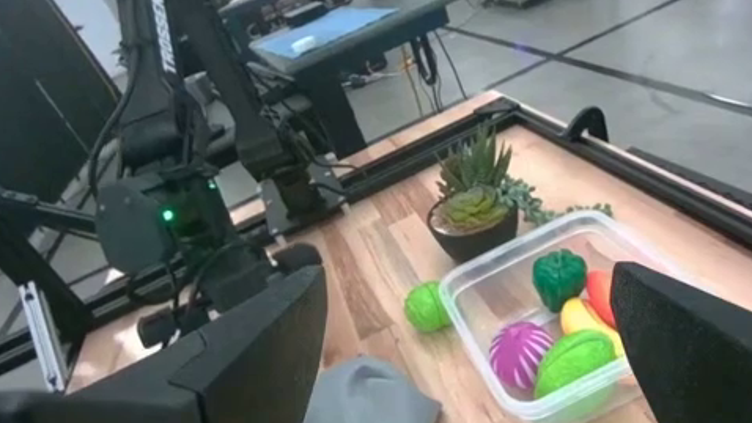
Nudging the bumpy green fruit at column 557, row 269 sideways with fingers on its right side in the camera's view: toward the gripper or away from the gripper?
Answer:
toward the gripper
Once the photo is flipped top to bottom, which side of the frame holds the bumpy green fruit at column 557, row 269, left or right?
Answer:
right
